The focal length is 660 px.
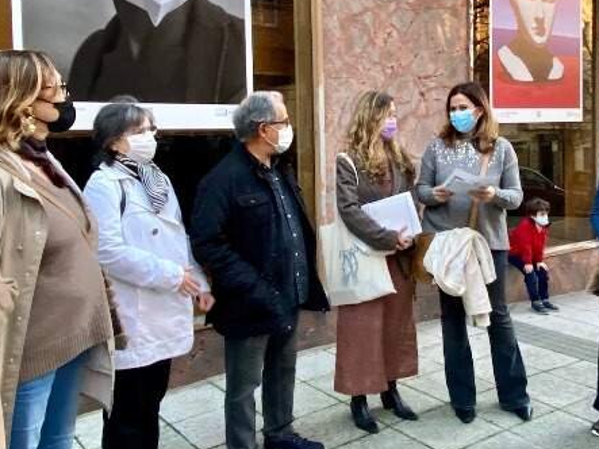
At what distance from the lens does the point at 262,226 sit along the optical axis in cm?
310

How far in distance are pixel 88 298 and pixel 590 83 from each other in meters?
6.54

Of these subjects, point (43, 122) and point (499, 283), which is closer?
point (43, 122)

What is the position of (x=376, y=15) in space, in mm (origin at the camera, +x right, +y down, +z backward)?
(642, -1741, -5317)

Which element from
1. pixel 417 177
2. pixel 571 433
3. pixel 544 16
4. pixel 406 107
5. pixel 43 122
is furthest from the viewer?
pixel 544 16

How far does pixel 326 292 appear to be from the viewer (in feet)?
12.8

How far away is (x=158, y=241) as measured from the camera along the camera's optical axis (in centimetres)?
283

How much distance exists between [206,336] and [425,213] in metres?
1.82

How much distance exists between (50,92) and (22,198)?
416 millimetres

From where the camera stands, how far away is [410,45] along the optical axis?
555cm

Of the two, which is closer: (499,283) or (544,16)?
(499,283)

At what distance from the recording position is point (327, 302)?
11.5 feet

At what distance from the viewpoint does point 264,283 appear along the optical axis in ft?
10.1

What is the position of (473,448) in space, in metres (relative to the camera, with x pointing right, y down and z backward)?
(0.93, 1.18, -3.55)

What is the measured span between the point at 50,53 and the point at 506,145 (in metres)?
2.81

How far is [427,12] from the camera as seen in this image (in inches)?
222

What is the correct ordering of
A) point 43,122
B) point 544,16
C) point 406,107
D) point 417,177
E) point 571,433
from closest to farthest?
point 43,122, point 571,433, point 417,177, point 406,107, point 544,16

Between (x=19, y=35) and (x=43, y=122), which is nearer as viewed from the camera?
(x=43, y=122)

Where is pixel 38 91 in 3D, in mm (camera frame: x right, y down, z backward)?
(-884, -456, -2270)

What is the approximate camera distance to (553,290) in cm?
693

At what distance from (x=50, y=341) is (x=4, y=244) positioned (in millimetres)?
374

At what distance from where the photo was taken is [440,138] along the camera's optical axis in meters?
3.90

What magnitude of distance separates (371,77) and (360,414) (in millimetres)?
2734
